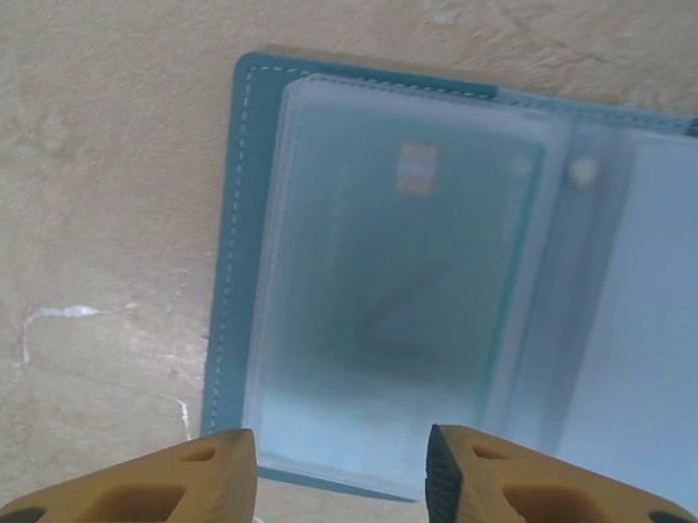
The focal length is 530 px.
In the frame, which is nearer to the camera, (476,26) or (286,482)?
(476,26)

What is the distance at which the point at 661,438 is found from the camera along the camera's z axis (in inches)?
5.01

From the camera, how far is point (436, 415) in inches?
5.08

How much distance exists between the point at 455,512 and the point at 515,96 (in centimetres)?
8.7

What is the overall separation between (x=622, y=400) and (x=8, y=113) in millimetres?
165

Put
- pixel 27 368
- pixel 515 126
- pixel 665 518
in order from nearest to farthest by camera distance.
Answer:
pixel 665 518
pixel 515 126
pixel 27 368

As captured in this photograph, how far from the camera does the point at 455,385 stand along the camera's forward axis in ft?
0.417

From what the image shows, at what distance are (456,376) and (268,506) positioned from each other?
6.5 cm

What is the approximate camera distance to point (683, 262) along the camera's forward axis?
0.119 meters

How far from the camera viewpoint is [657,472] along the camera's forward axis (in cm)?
12.9

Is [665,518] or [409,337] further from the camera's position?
[409,337]

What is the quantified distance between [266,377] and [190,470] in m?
0.055

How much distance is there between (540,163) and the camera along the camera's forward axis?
11.6 centimetres

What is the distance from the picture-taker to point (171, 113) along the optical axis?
0.125m

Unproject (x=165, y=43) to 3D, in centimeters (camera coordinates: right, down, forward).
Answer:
(-4.3, -5.1, 12.2)

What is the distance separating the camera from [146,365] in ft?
0.453

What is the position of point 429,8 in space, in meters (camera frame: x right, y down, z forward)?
(0.018, -0.057, 0.118)

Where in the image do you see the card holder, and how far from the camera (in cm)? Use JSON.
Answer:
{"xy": [225, 278], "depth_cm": 13.0}

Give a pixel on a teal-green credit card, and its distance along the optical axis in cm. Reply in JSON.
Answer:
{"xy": [412, 278], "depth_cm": 12.3}
